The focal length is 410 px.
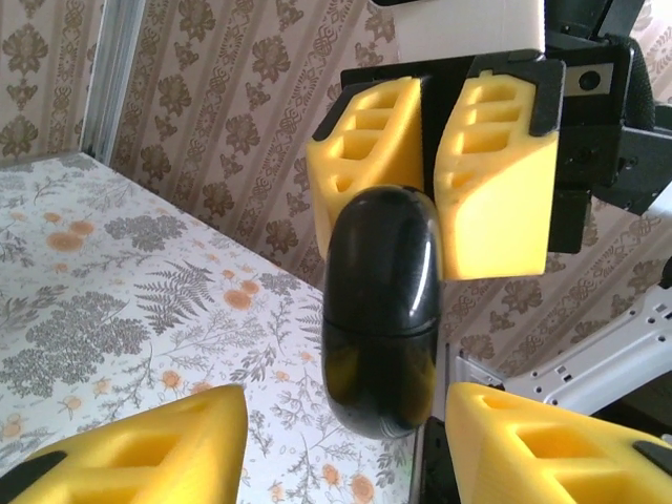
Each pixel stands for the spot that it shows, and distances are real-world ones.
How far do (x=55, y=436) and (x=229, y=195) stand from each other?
49.9 cm

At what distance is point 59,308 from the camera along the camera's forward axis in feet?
1.485

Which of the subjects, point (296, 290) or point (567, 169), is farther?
point (296, 290)

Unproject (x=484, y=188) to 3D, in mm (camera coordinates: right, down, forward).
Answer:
(30, -13, 84)

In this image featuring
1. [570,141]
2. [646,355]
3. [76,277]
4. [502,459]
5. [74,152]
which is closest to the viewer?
[502,459]

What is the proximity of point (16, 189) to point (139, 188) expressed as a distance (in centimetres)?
18.0

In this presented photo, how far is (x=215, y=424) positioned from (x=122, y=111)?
2.750 feet

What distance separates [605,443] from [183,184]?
815mm

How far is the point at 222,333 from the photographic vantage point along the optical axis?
1.756 feet

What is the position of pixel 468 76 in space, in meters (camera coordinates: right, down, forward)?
(0.039, -0.053, 0.122)

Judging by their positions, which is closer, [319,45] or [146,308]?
[146,308]

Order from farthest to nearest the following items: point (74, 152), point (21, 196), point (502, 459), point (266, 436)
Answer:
point (74, 152)
point (21, 196)
point (266, 436)
point (502, 459)

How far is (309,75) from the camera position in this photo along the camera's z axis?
2.143ft

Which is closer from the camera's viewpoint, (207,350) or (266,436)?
(266,436)

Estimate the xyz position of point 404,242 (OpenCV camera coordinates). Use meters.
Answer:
(0.012, -0.002, 0.075)

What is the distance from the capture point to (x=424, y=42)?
151 mm

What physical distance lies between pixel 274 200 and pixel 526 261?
2.230 ft

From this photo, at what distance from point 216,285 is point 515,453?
0.585 metres

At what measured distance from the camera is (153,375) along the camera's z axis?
44.0 cm

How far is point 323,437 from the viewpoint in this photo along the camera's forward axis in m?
0.476

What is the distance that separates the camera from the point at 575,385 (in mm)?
385

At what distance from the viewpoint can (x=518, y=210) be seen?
90 mm

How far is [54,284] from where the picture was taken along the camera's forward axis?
1.561 ft
